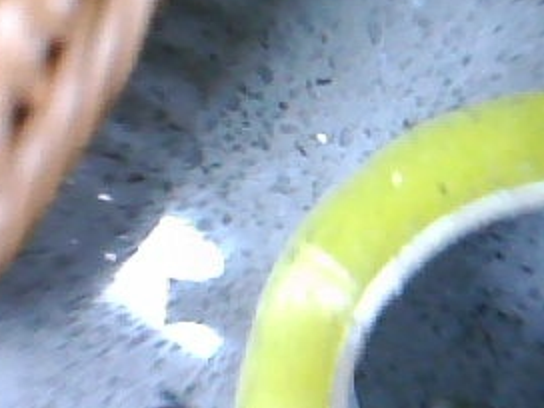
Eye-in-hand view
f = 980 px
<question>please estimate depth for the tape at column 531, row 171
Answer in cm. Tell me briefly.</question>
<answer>15.4cm from the camera.</answer>
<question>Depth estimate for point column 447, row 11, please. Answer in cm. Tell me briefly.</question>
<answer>That's 19.9cm.</answer>
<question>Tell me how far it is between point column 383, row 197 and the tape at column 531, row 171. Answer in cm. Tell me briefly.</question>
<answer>Around 2.4cm, point to point.</answer>
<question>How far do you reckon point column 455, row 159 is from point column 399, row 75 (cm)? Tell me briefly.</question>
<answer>About 5.0cm.</answer>
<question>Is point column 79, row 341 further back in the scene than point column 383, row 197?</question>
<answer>yes</answer>
